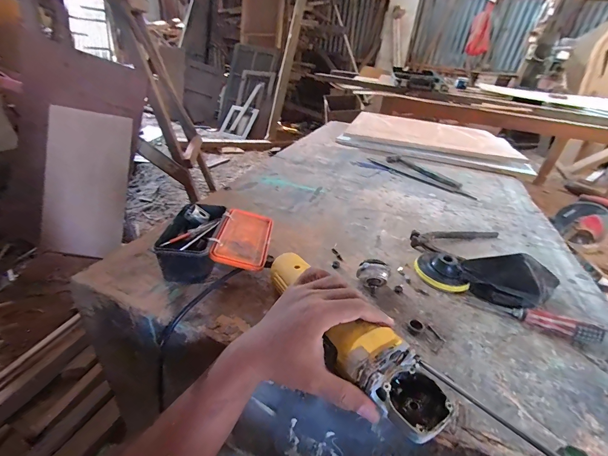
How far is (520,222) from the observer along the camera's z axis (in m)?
0.730

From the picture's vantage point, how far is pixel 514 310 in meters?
0.437

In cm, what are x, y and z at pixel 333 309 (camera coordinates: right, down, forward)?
(3.1, 8.5, 30.7)

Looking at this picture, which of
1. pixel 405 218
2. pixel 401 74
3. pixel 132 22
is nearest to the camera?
pixel 405 218

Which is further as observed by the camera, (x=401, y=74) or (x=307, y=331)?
(x=401, y=74)

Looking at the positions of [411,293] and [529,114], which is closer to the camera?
[411,293]

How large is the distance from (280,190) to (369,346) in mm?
527

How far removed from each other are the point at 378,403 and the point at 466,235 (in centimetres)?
47.4

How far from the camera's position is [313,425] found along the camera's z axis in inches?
14.64

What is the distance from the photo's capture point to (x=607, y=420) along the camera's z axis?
32.1 centimetres

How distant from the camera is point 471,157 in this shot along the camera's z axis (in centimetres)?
114.9

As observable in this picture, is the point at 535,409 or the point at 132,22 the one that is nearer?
the point at 535,409

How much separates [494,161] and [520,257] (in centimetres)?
82.7

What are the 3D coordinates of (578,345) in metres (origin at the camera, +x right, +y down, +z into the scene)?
(0.381, 0.162, 0.408)

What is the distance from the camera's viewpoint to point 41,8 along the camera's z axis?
154.0cm

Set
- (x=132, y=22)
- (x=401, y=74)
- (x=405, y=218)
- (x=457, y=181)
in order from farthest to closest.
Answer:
(x=401, y=74) > (x=132, y=22) > (x=457, y=181) > (x=405, y=218)

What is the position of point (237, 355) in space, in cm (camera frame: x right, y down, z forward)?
(-7.2, 13.7, 31.7)

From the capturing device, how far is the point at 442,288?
0.481 metres

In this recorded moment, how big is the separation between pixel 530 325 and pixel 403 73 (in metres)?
2.569

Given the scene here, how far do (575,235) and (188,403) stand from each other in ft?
8.085

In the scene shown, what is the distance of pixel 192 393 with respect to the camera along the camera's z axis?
31.7cm

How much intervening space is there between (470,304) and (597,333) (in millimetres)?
153

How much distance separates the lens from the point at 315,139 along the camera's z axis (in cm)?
121.6
